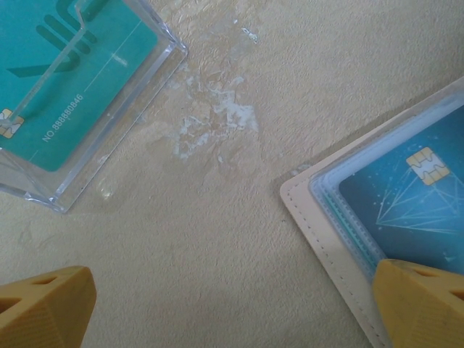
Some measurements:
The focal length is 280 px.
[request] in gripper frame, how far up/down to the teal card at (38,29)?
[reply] 7.4 centimetres up
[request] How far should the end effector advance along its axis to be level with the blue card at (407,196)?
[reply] 1.3 centimetres
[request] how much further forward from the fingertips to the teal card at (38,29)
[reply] 6.3 centimetres
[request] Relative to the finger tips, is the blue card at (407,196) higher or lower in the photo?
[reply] higher
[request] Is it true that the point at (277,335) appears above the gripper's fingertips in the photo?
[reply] no
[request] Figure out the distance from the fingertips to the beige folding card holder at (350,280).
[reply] 4.3 centimetres
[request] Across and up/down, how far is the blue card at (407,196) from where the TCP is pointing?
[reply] 6.0 centimetres right, 2.3 centimetres up
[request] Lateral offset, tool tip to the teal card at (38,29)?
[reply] 8.2 centimetres left
